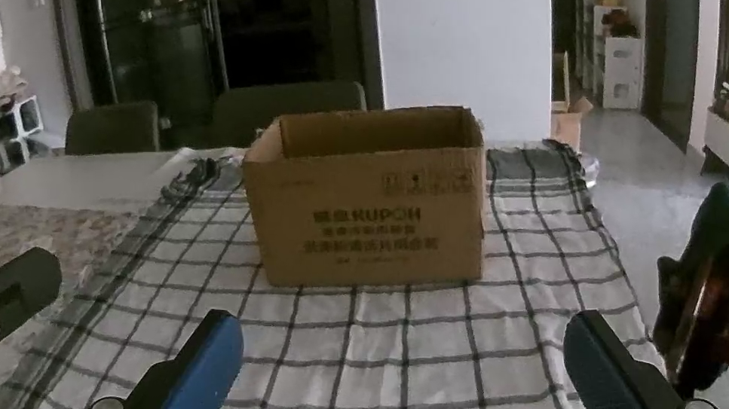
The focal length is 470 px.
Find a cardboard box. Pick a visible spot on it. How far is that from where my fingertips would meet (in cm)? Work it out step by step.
Where the fingertips would meet: pixel (407, 311), depth ~ 12.9 cm
Cardboard box: pixel (356, 199), depth ~ 43.2 cm
Ahead = object depth - fingertip depth = 43.2 - 12.9 = 30.3 cm
Right of the fingertips ~ -4.5 cm
Down from the fingertips ~ -2.1 cm
Distance = sqrt(ahead**2 + right**2 + down**2) = sqrt(30.3**2 + (-4.5)**2 + (-2.1)**2) = 30.7 cm
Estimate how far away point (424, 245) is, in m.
0.453
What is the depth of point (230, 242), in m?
0.582
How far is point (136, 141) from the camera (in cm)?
100.0
